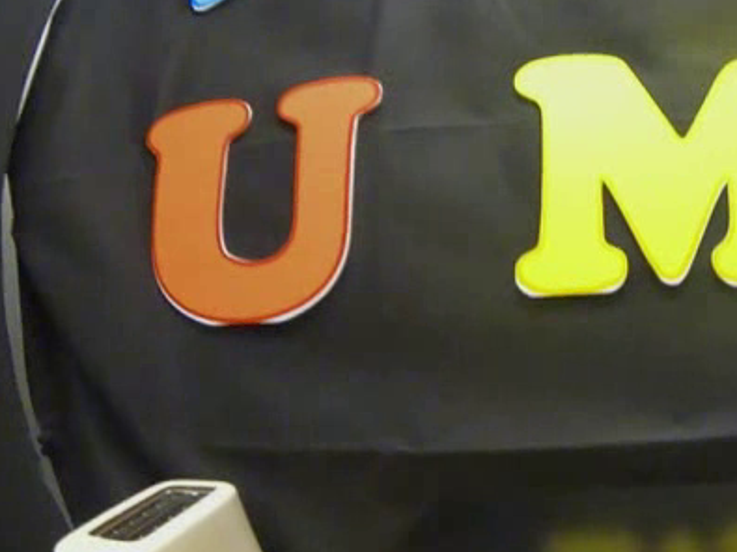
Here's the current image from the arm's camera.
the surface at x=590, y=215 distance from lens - 53.8 cm
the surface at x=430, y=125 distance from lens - 60.8 cm
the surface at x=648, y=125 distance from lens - 53.1 cm
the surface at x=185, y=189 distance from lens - 69.2 cm
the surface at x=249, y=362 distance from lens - 64.0 cm
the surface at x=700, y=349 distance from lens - 48.3 cm
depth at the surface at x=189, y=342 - 66.8 cm
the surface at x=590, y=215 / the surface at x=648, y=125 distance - 12.3 cm
